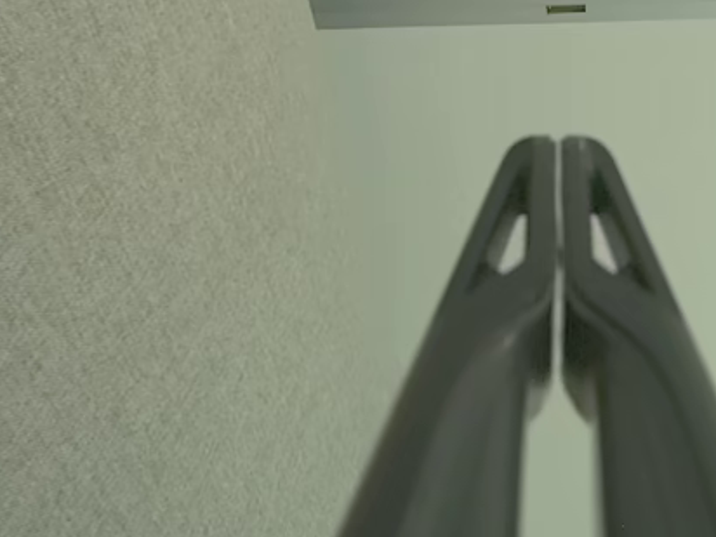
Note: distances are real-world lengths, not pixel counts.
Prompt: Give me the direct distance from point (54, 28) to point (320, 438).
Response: 25 cm.

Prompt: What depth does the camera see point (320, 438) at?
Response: 43 cm.

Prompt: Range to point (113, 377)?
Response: 27 cm.

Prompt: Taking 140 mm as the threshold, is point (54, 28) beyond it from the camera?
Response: Yes.

